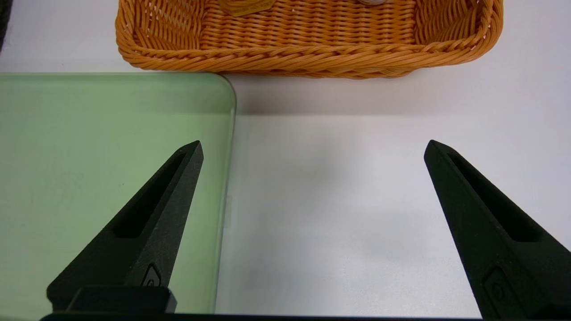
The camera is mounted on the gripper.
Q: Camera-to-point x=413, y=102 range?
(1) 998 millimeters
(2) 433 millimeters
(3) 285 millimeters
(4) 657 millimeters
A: (3)
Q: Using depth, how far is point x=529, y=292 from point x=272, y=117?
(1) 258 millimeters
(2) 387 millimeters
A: (1)
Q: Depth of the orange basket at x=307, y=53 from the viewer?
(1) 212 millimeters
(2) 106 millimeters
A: (1)
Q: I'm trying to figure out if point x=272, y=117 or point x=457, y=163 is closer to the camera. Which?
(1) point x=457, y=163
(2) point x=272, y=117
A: (1)
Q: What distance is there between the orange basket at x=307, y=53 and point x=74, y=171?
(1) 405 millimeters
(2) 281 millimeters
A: (2)
